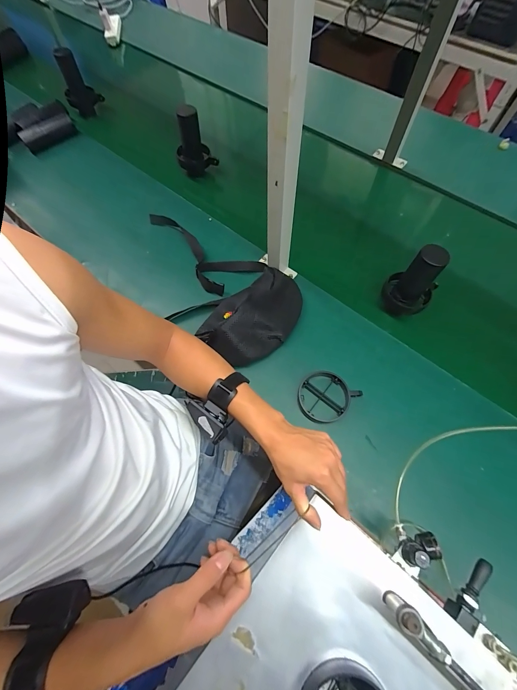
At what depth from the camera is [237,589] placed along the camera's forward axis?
0.311 m

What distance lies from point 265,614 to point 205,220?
2.667 feet

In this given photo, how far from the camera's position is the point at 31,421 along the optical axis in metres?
0.230

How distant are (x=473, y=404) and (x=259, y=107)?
1.216 metres

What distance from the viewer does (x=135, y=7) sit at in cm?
145.2

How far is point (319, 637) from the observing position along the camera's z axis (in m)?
0.324

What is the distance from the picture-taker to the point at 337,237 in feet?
2.577

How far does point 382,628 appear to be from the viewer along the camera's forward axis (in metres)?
0.326

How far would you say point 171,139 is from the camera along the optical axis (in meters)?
1.100

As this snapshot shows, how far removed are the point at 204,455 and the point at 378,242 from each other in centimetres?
68.0

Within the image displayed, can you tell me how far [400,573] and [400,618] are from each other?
0.238 ft

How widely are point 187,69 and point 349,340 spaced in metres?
1.357

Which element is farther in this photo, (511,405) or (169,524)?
(511,405)

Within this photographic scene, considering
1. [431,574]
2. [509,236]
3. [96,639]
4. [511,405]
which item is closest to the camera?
[96,639]

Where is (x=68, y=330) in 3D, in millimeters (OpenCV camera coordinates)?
(-164, -13, 246)

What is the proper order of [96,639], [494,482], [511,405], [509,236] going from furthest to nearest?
[509,236]
[511,405]
[494,482]
[96,639]

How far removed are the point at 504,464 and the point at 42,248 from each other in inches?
29.85

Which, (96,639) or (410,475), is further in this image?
(410,475)

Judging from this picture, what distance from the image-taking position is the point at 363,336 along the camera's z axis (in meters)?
0.629

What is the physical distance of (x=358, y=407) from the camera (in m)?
0.567

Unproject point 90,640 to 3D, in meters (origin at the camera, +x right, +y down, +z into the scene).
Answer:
(-0.165, 0.290, 0.283)

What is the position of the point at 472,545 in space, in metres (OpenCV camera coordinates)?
(0.356, 0.334, 0.475)
